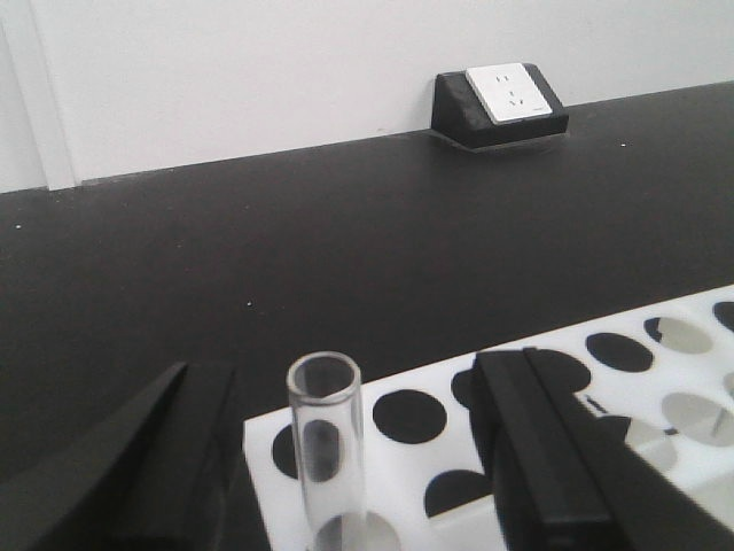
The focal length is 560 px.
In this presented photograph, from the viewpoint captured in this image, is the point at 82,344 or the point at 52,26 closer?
the point at 82,344

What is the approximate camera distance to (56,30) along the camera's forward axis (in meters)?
0.511

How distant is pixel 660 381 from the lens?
19.4 centimetres

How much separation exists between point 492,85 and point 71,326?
1.771ft

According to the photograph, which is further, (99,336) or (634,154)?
(634,154)

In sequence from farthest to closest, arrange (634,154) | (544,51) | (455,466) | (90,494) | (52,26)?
(544,51) → (634,154) → (52,26) → (455,466) → (90,494)

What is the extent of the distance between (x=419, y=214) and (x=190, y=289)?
0.218 m

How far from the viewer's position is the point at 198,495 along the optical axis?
0.082m

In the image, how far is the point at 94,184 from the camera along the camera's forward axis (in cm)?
57.2

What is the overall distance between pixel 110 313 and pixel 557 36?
66.0 centimetres

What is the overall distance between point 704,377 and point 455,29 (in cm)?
58.0

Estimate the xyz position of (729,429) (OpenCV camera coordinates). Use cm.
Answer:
(11.7, 5.6, 17.8)

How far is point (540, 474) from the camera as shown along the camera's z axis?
77mm

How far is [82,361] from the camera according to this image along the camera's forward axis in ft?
1.122

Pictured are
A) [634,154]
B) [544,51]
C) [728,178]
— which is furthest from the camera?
[544,51]

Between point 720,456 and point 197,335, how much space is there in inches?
11.29

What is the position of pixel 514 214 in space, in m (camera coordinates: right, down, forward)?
(0.147, -0.034, 0.521)

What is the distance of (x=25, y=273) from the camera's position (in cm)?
42.7

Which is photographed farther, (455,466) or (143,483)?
(455,466)

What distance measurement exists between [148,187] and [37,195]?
0.334 ft

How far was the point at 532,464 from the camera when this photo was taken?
3.09 inches

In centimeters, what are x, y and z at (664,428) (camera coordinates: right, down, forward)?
(9.6, 5.5, 17.6)

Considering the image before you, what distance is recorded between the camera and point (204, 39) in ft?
1.868
